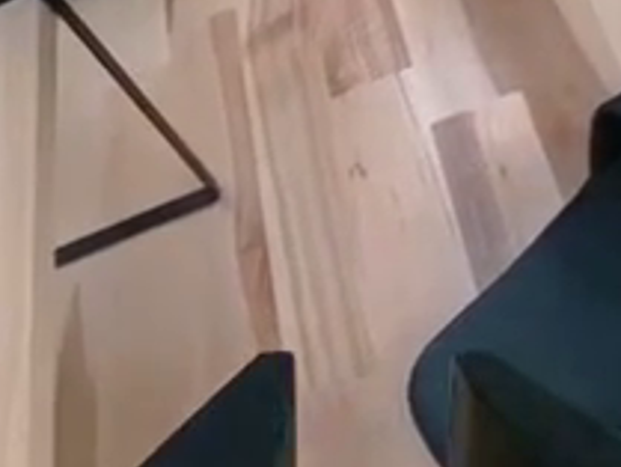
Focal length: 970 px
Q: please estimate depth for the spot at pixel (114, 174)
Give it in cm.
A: 52.5 centimeters
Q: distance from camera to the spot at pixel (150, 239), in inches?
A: 19.2 inches
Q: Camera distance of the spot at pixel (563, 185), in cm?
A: 40.8 centimeters
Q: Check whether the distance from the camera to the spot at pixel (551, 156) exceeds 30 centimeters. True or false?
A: true
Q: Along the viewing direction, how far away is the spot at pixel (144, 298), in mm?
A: 468 millimeters
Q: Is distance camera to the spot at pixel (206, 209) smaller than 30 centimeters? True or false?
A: false
